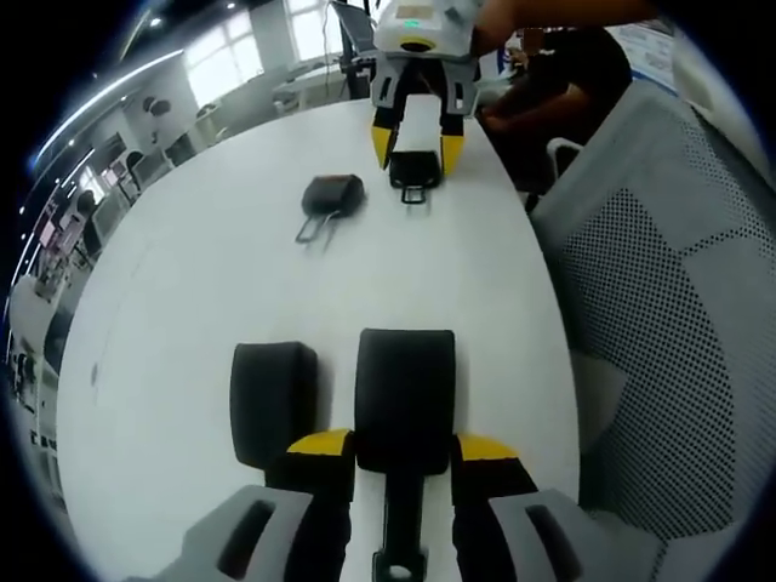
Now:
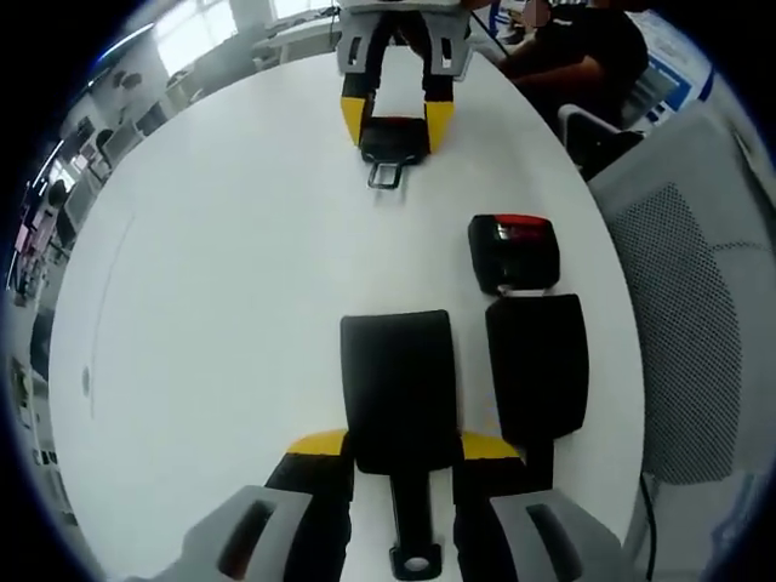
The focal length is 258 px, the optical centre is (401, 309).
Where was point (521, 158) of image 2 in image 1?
[453, 199]
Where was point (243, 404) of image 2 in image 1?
[190, 397]
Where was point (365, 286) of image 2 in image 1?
[278, 320]
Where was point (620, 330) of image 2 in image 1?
[540, 371]
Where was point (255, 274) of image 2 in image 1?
[215, 306]
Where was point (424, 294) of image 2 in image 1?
[318, 328]
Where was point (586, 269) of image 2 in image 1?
[499, 305]
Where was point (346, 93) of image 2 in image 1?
moved
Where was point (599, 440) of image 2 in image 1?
hidden
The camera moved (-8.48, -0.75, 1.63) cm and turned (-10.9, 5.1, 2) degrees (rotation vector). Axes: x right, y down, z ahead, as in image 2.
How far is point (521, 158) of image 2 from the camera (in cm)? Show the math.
Match in image 1: (453, 199)
Lens distortion: too large to triangulate
Depth ≈ 18.7 cm
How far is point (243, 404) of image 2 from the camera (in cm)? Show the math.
Match in image 1: (190, 397)
Lens distortion: too large to triangulate
Depth ≈ 12.6 cm
